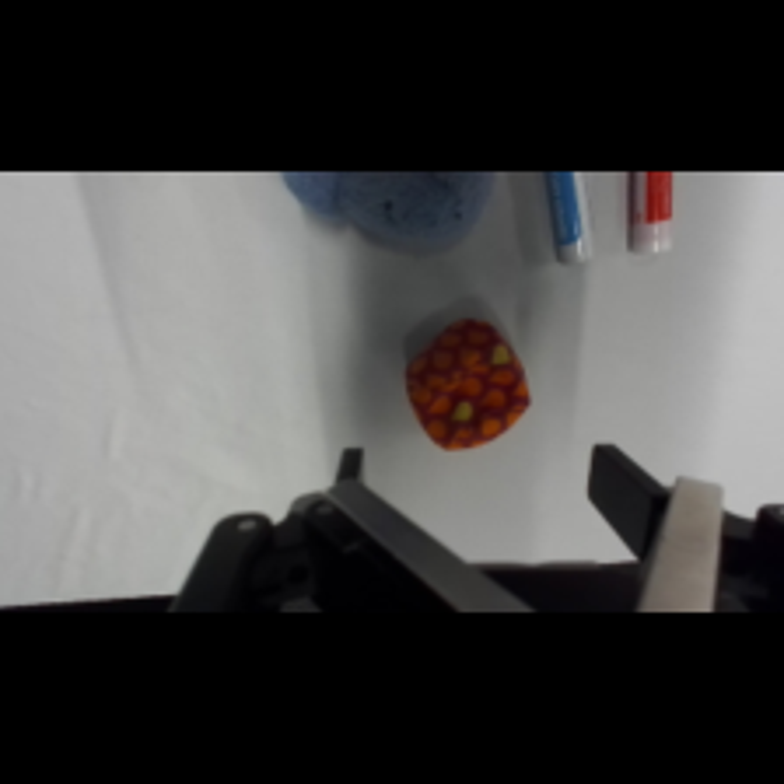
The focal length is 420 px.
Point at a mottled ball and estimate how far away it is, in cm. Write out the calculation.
Pixel: (467, 383)
Edge pixels: (421, 420), (513, 350)
Size in the image = √((513 - 421)² + (420 - 350)²) = 116 px
Physical size ≈ 6.0 cm
Depth = focal length × physical size / size in the image = 420 × 6.0 / 116 = 21.7 cm
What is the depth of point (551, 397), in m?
0.272
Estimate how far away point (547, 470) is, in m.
0.290
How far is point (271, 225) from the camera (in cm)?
23.8
